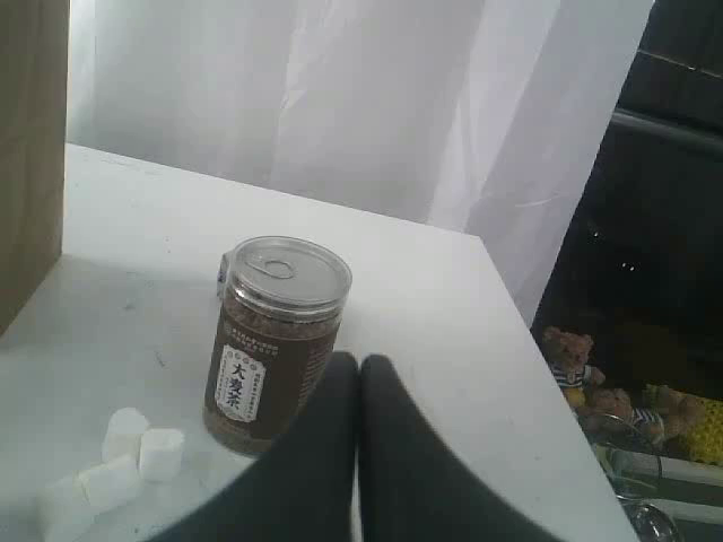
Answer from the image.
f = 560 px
sideways and up-down fingertip shift to the brown paper bag at (34,25) - 20.3 centimeters left; 8.0 centimeters up.
end effector to the brown paper bag at (34,25) axial - 28.5 centimeters.
